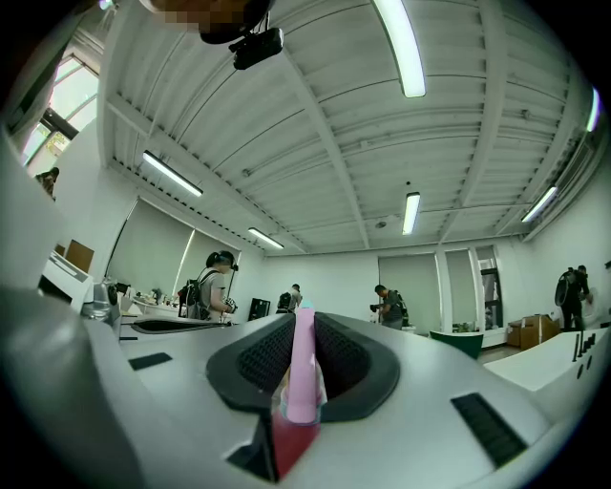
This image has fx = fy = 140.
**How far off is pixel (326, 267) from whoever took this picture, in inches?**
Roughly 167.3 inches.

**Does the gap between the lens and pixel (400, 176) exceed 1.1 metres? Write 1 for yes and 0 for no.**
1

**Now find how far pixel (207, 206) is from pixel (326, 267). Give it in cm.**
Roughly 362.5 centimetres.

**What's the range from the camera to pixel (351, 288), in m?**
Pixel (351, 288) sits about 3.693 metres away.

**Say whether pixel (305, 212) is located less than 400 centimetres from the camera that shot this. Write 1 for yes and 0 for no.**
1

